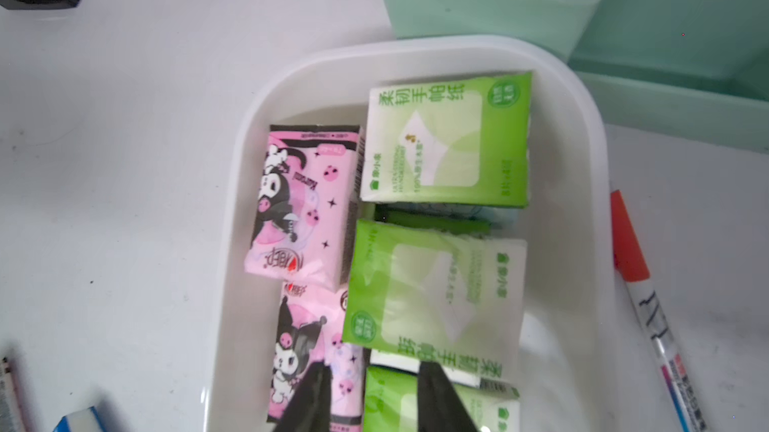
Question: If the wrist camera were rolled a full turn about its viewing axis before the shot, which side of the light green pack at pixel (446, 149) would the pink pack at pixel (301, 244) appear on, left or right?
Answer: left

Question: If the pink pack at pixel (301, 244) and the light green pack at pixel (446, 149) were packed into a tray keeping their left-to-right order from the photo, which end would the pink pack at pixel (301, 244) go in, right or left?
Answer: left

